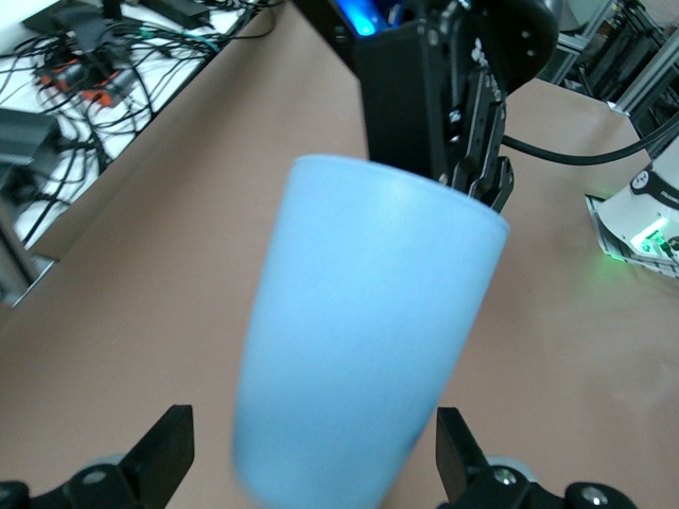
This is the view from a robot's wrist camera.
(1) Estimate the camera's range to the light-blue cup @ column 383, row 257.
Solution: 14 cm.
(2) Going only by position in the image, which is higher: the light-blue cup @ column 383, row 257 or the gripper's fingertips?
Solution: The light-blue cup @ column 383, row 257.
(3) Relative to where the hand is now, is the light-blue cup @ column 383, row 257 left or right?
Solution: Right.
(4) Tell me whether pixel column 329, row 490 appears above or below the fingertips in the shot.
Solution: Below.
